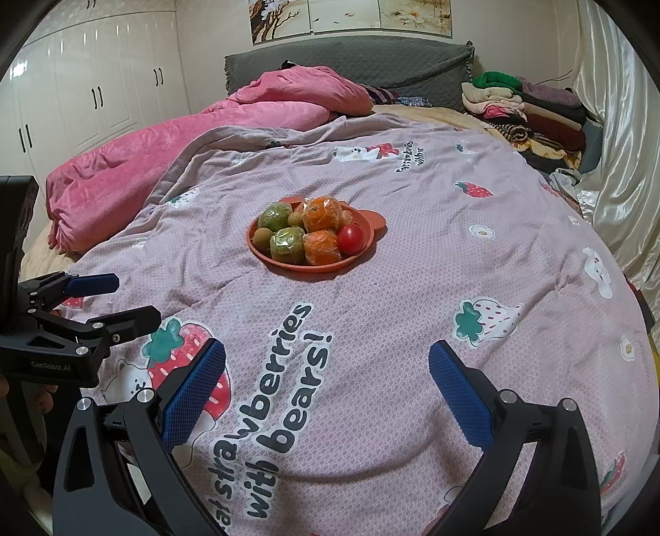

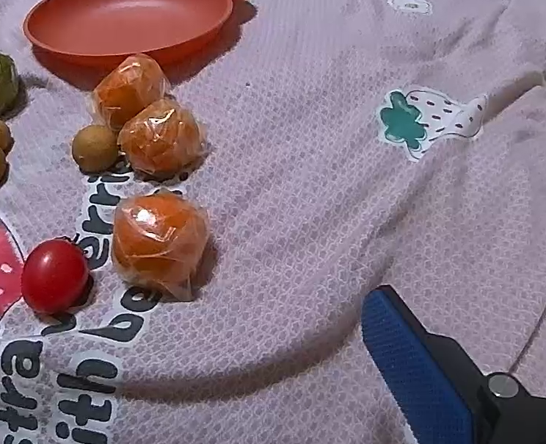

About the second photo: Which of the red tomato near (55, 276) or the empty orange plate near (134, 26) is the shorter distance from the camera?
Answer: red tomato
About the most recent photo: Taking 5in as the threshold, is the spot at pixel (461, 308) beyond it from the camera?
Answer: Yes
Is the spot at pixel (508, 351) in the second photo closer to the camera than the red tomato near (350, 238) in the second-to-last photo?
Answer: Yes
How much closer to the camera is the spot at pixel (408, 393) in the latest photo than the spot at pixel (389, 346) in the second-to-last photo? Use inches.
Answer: 3.7
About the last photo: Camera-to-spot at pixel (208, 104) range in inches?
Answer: 9.6
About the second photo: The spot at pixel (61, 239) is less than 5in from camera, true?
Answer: No
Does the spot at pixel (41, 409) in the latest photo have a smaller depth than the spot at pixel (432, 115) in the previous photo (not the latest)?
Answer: Yes
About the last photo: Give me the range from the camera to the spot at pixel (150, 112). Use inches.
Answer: 8.3
